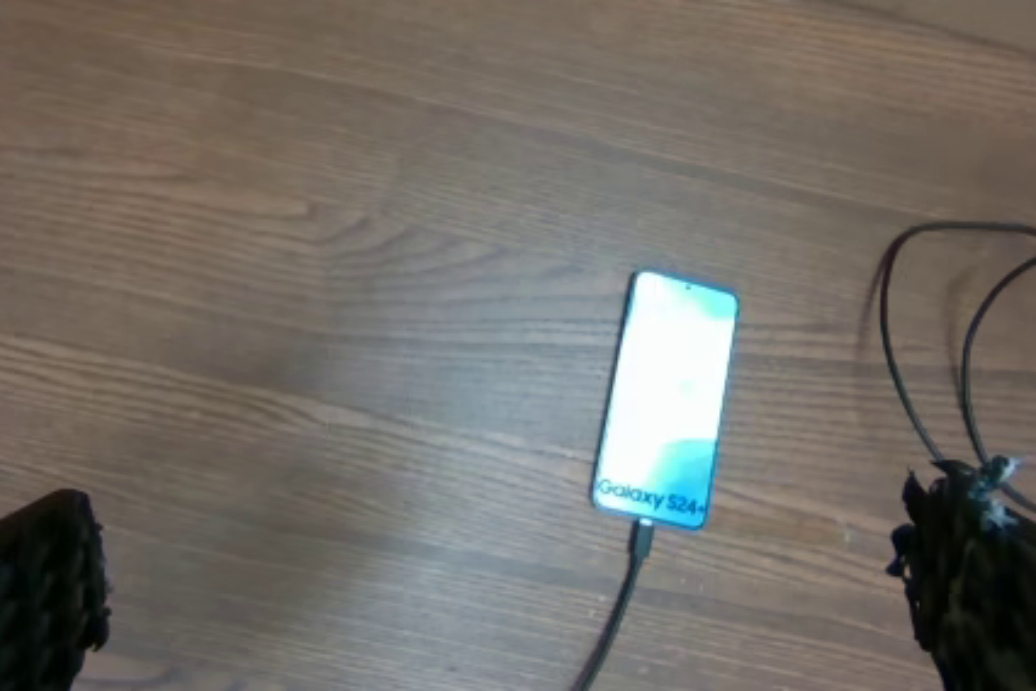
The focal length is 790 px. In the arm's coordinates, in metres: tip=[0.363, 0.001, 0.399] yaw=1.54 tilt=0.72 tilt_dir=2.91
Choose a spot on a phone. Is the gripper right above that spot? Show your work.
Phone: at (652, 485)
Spot straight below the gripper: (365, 470)
Error right in the image ≈ 0.180 m
Error up in the image ≈ -0.008 m
Image right, in the arm's axes = (cos(yaw), sin(yaw)) = (cos(1.54), sin(1.54)) = (0.031, 1.000)
Image up, in the arm's axes = (-sin(yaw), cos(yaw)) = (-1.000, 0.031)
Move = error right · image right + error up · image up = 0.180 · (0.031, 1.000) + (-0.008) · (-1.000, 0.031) = (0.014, 0.180) m
New position = tip + move = (0.363, 0.001) + (0.014, 0.180) = (0.377, 0.181) m
Distance to move = √(0.014² + 0.180²) = 0.181 m
Lined up (within 0.02 m)? 0.181 ≥ 0.02, so no
